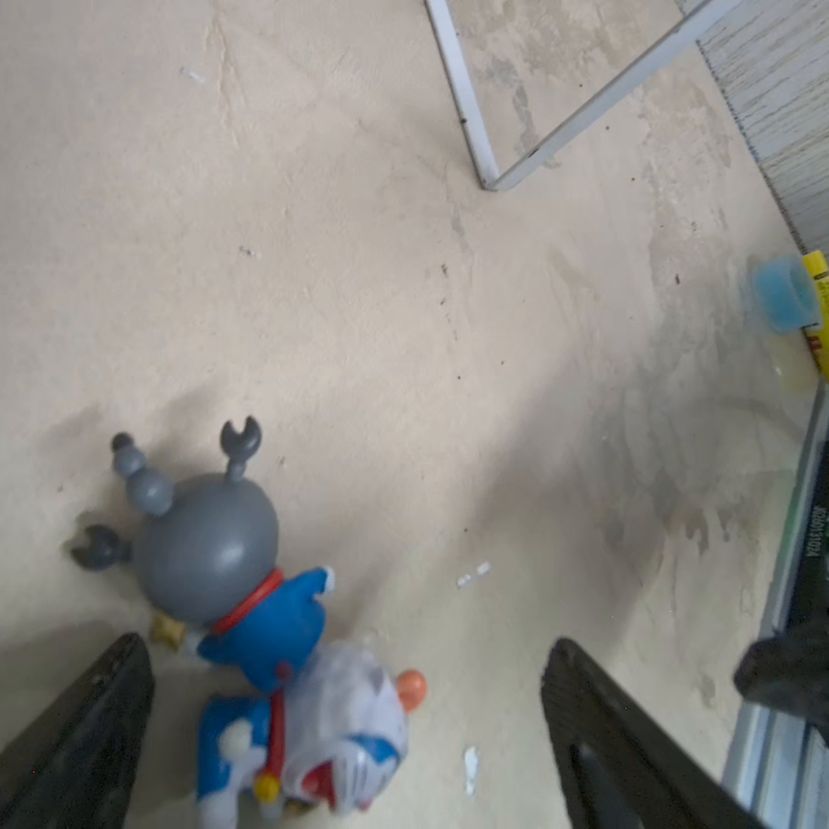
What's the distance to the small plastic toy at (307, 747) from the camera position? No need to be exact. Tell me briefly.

9 centimetres, roughly.

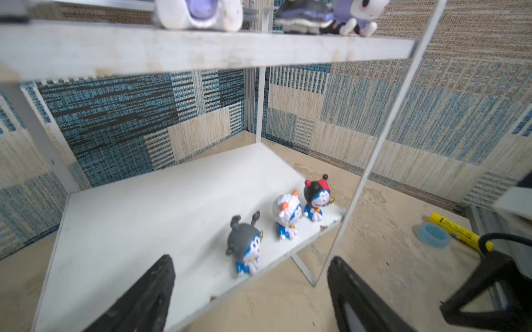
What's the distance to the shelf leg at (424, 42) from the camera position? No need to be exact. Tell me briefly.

13 centimetres, roughly.

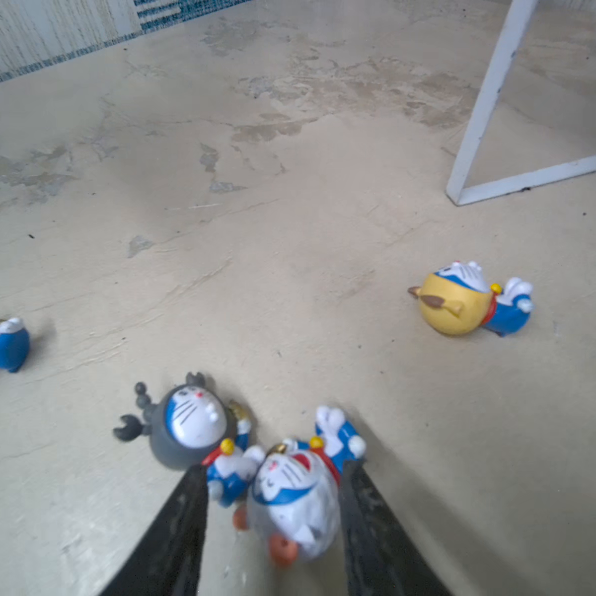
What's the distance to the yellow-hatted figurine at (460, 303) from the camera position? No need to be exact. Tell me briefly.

14 centimetres, roughly.

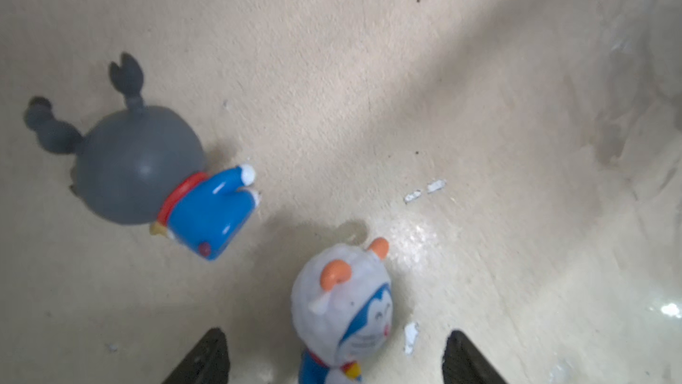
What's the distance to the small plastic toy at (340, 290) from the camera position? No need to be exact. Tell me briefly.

8 centimetres, roughly.

